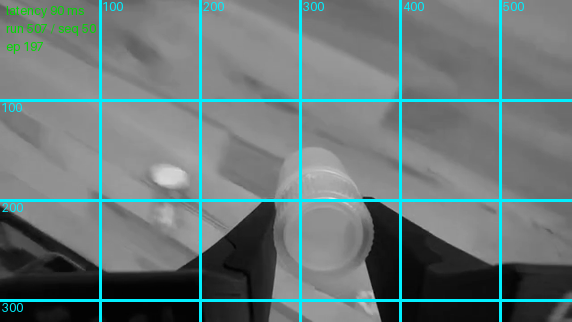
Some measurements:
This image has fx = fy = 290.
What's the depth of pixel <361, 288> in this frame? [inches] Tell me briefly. 9.6in, roughly.
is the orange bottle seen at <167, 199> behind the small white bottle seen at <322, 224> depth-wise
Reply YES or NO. YES
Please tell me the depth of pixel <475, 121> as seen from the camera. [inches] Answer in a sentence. I'd say 7.5in.
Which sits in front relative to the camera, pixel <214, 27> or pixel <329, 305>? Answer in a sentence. That's pixel <214, 27>.
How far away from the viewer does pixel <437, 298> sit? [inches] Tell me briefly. 2.2in or so.
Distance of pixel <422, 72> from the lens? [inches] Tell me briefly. Depth: 7.5in.
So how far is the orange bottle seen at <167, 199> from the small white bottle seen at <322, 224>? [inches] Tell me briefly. 8.7in
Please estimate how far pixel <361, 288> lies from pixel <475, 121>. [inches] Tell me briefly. Close to 6.2in.
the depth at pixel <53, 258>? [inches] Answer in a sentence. It's roughly 12.6in from the lens.
